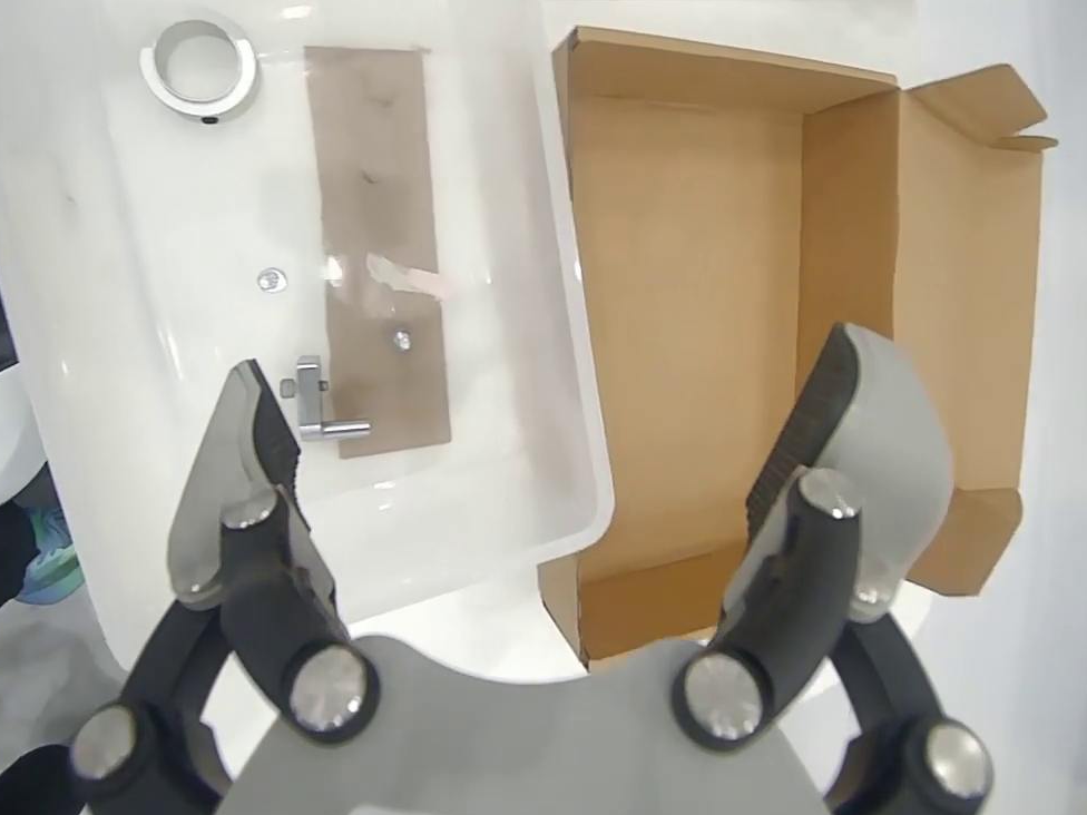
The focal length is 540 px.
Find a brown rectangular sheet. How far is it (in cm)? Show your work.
Location: (381, 210)
Endpoints: (366, 50), (392, 451)
Apparent size = √((392 - 366)² + (451 - 50)²) = 402 px
Actual size ≈ 21.4 cm
Depth = focal length × actual size / apparent size = 540 × 21.4 / 402 = 28.7 cm
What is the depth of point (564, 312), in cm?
22.9
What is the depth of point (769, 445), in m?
0.386
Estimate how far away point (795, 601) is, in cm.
6.8
